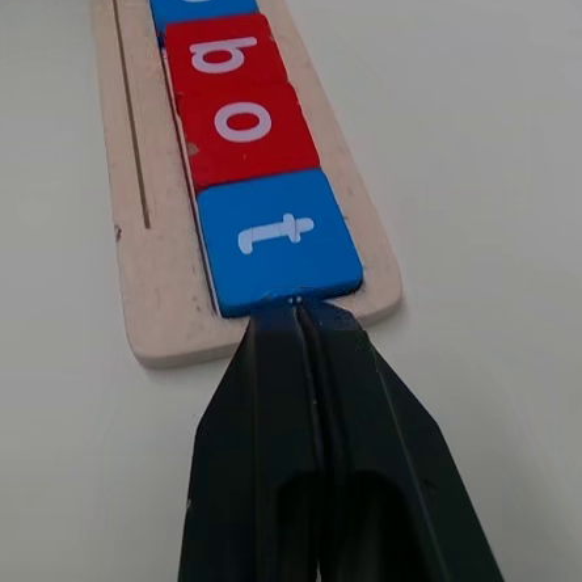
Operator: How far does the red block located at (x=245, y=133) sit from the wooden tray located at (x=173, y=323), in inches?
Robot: 2.1 inches
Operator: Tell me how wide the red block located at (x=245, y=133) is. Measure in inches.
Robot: 1.3 inches
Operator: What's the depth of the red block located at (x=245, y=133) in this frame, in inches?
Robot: 5.4 inches
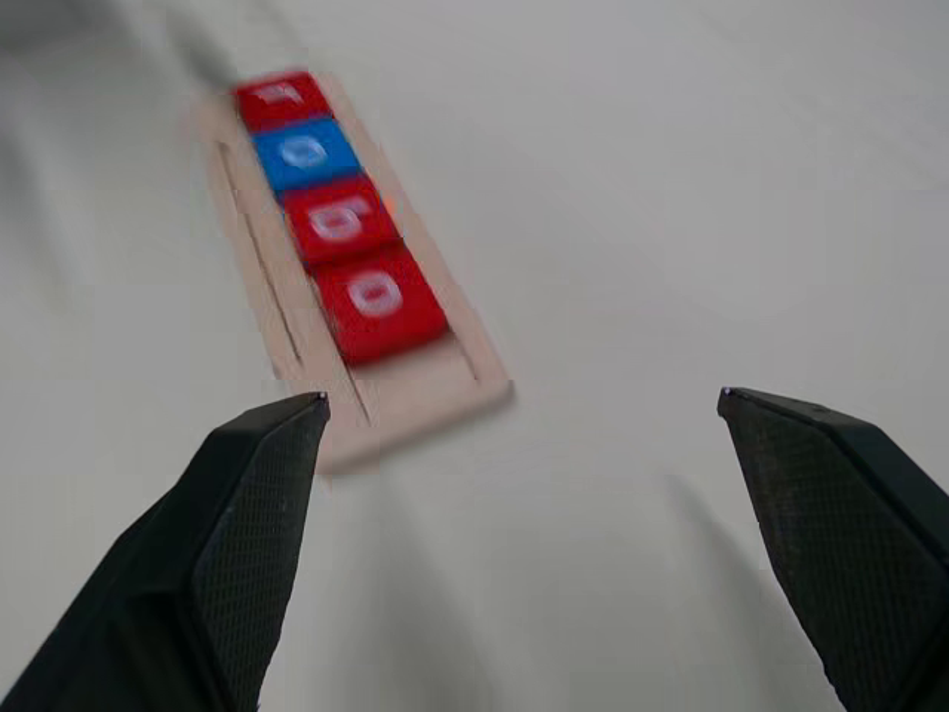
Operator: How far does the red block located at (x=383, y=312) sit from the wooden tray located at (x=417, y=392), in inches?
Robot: 1.1 inches
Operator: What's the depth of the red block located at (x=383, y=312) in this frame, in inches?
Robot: 7.1 inches
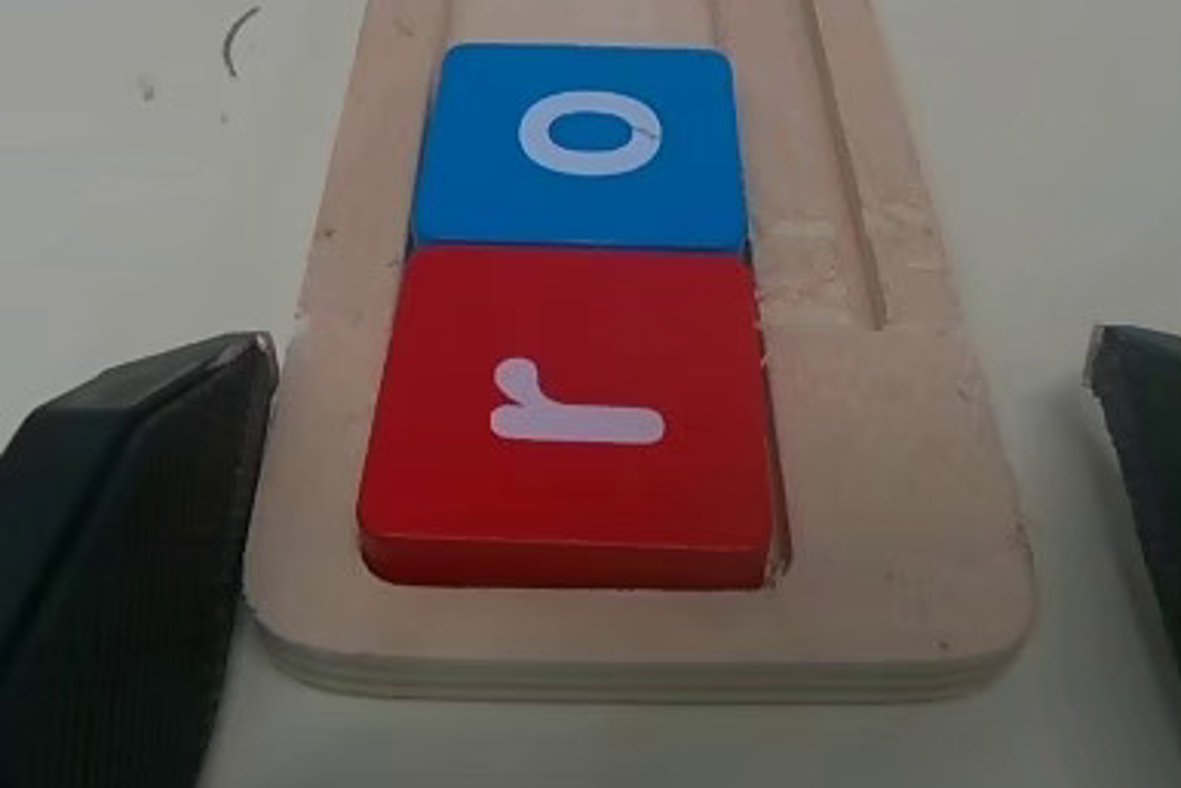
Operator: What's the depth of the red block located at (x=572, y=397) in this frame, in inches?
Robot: 4.0 inches
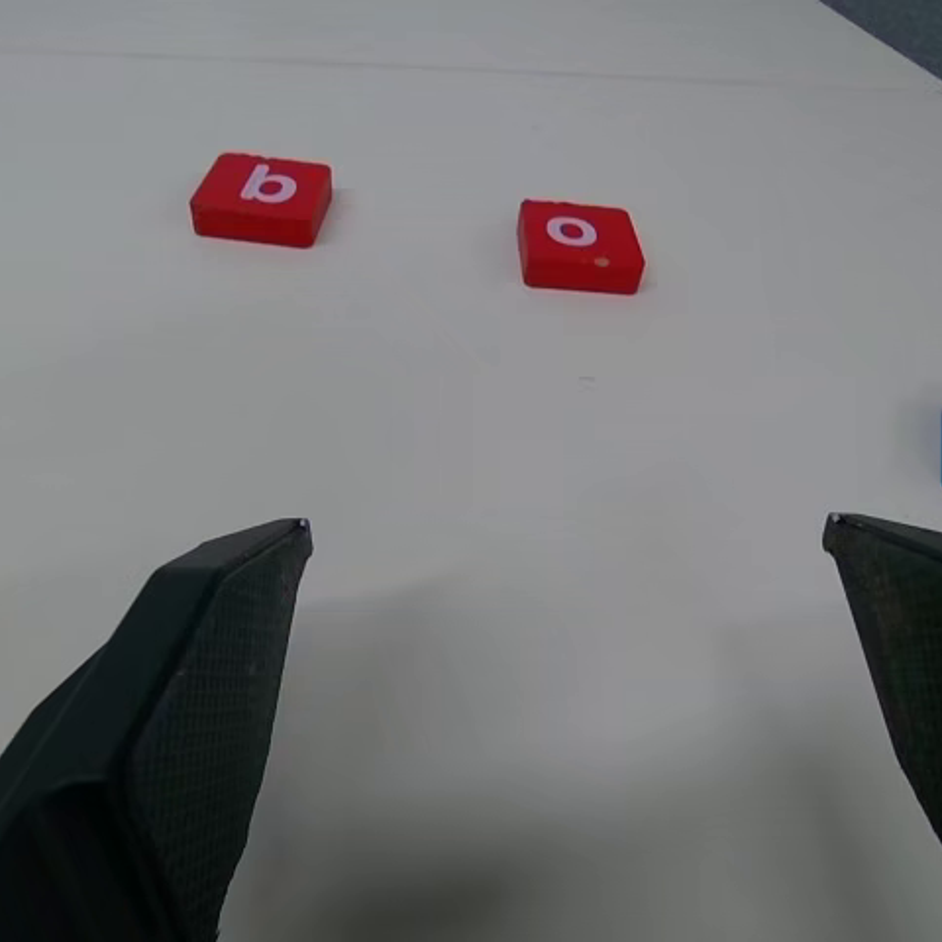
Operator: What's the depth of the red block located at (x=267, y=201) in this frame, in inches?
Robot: 8.1 inches
